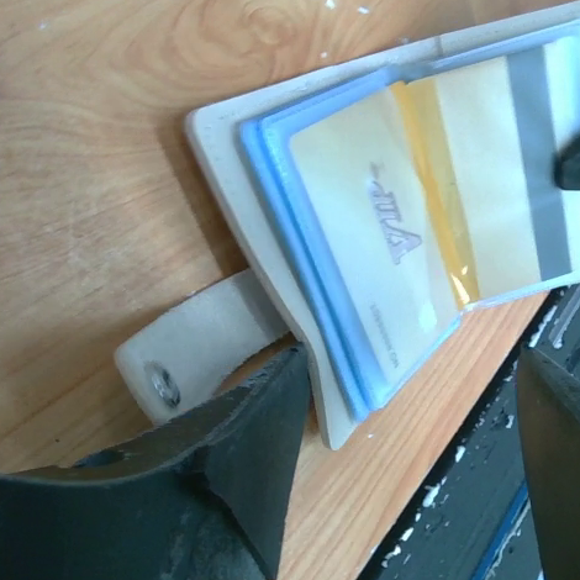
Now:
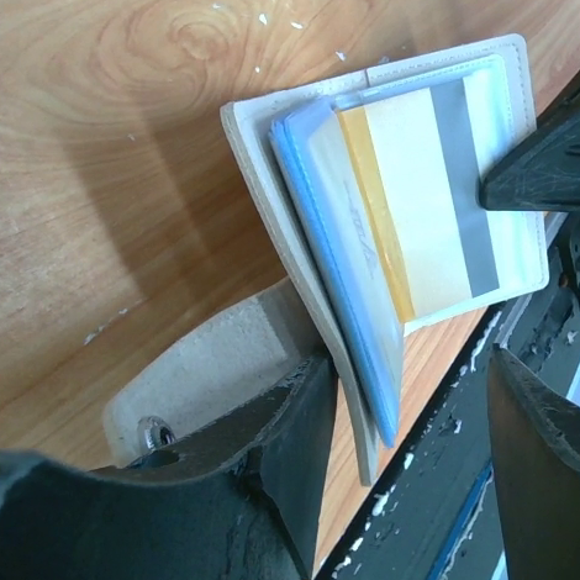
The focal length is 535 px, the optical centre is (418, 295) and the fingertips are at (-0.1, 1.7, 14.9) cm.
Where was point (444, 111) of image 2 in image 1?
[521, 82]
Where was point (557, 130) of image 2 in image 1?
out of view
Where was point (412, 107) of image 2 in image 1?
[486, 78]
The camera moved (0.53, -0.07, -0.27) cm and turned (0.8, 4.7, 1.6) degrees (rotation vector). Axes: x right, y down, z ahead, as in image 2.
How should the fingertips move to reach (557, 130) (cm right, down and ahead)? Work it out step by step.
In image 1: out of view, so can't triangulate
Depth: about 18.9 cm
Right of the camera = (x - centre x) * depth / focal length = (557 - 418) * 18.9 / 535 = 4.9 cm
Down from the camera = (y - centre y) * depth / focal length = (130 - 295) * 18.9 / 535 = -5.8 cm
Offset = (right, down, depth) - fingertips = (4.9, -5.8, 18.9) - (-0.1, 1.7, 14.9) = (5.0, -7.5, 4.0) cm
Would closing now pinch that exact spot? no
